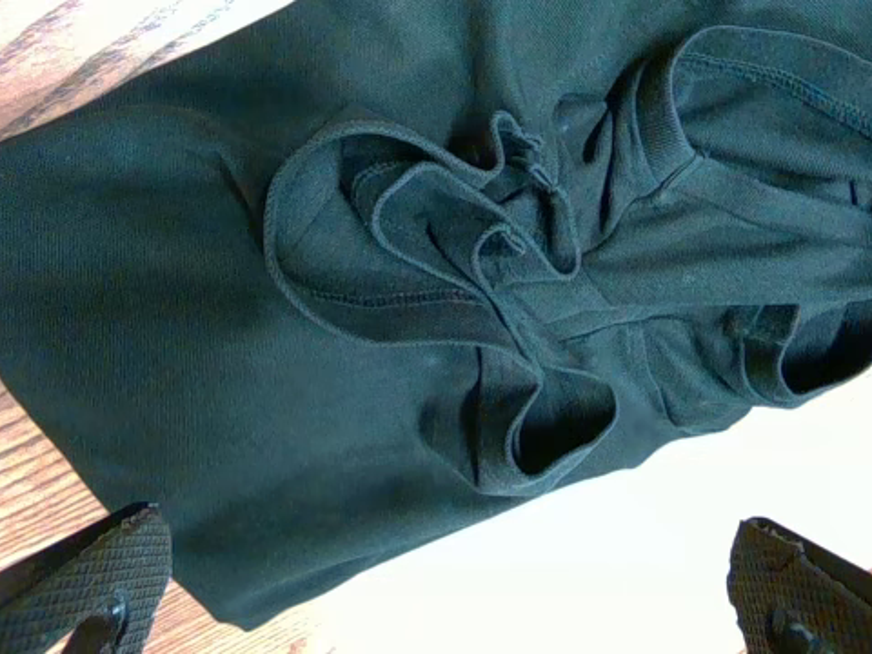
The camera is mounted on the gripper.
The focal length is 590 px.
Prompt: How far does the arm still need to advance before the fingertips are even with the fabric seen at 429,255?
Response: 13.0 centimeters

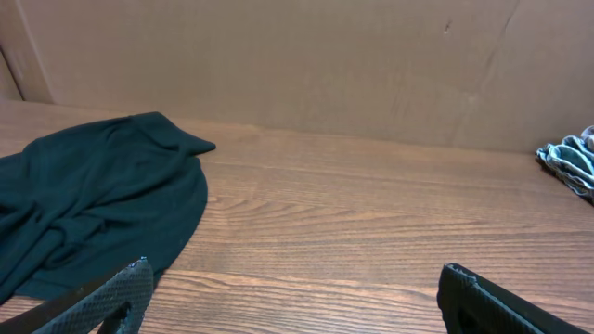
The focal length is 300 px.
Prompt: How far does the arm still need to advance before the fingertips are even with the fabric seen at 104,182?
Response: 25.6 centimeters

